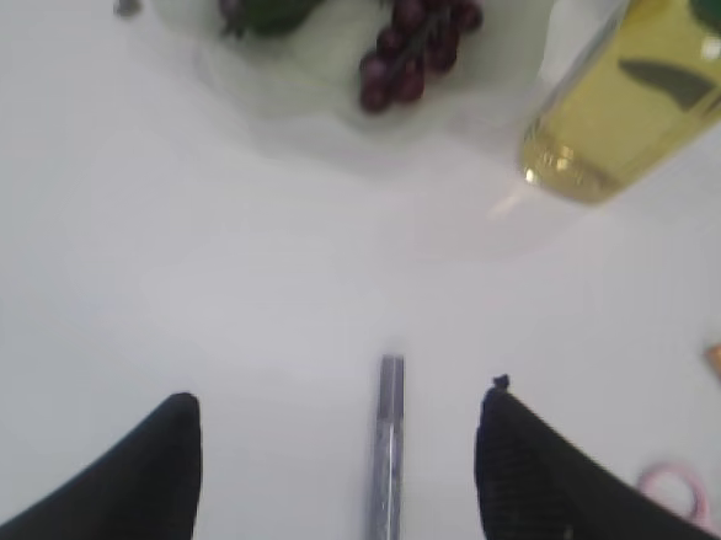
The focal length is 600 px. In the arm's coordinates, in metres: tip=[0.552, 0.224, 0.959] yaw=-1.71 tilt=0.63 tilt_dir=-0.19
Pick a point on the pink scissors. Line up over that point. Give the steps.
Pink scissors: pixel (698, 486)
Spot straight below the gripper: (318, 445)
Error right in the image ≈ 0.186 m
Error up in the image ≈ -0.017 m
Image right, in the arm's axes = (cos(yaw), sin(yaw)) = (cos(-1.71), sin(-1.71)) = (-0.139, -0.990)
Image up, in the arm's axes = (-sin(yaw), cos(yaw)) = (0.990, -0.139)
Move = error right × image right + error up × image up = 0.186 × (-0.139, -0.990) + (-0.017) × (0.990, -0.139) = (-0.043, -0.182) m
New position = tip + move = (0.552, 0.224) + (-0.043, -0.182) = (0.509, 0.042) m
Length of the move = √((-0.043)² + (-0.182)²) = 0.187 m
Already lined up (within 0.02 m)? 0.187 ≥ 0.02, so no
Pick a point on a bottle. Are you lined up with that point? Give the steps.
Bottle: pixel (642, 92)
Spot straight below the gripper: (318, 445)
Error right in the image ≈ 0.125 m
Error up in the image ≈ 0.139 m
Image right, in the arm's axes = (cos(yaw), sin(yaw)) = (cos(-1.71), sin(-1.71)) = (-0.139, -0.990)
Image up, in the arm's axes = (-sin(yaw), cos(yaw)) = (0.990, -0.139)
Move = error right × image right + error up × image up = 0.125 × (-0.139, -0.990) + 0.139 × (0.990, -0.139) = (0.120, -0.143) m
New position = tip + move = (0.552, 0.224) + (0.120, -0.143) = (0.672, 0.081) m
Length of the move = √(0.120² + (-0.143)²) = 0.187 m
Lined up (within 0.02 m)? 0.187 ≥ 0.02, so no
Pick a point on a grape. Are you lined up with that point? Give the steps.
Grape: pixel (391, 42)
Spot straight below the gripper: (318, 445)
Error right in the image ≈ 0.037 m
Error up in the image ≈ 0.213 m
Image right, in the arm's axes = (cos(yaw), sin(yaw)) = (cos(-1.71), sin(-1.71)) = (-0.139, -0.990)
Image up, in the arm's axes = (-sin(yaw), cos(yaw)) = (0.990, -0.139)
Move = error right × image right + error up × image up = 0.037 × (-0.139, -0.990) + 0.213 × (0.990, -0.139) = (0.206, -0.066) m
New position = tip + move = (0.552, 0.224) + (0.206, -0.066) = (0.758, 0.158) m
Length of the move = √(0.206² + (-0.066)²) = 0.216 m
Lined up (within 0.02 m)? 0.216 ≥ 0.02, so no
